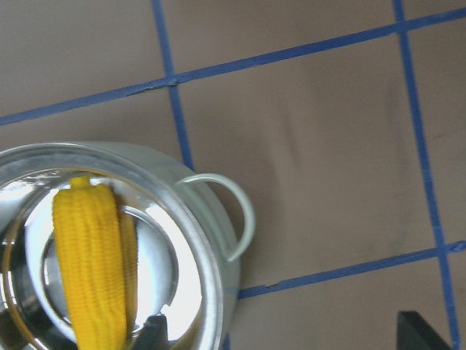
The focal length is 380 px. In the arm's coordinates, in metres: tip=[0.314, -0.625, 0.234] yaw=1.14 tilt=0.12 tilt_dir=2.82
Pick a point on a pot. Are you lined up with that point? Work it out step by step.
Pot: at (190, 249)
Going straight down, the gripper lands at: (269, 243)
Offset right in the picture ≈ -0.059 m
Offset up in the picture ≈ 0.014 m
Picture right, in the arm's axes = (cos(yaw), sin(yaw)) = (cos(1.14), sin(1.14)) = (0.418, 0.909)
Picture up, in the arm's axes = (-sin(yaw), cos(yaw)) = (-0.909, 0.418)
Move = offset right × picture right + offset up × picture up = -0.059 × (0.418, 0.909) + 0.014 × (-0.909, 0.418) = (-0.037, -0.048) m
Target = tip + move = (0.314, -0.625) + (-0.037, -0.048) = (0.277, -0.673) m
Length of the move = √((-0.037)² + (-0.048)²) = 0.061 m
Lined up (within 0.02 m)? 0.061 ≥ 0.02, so no
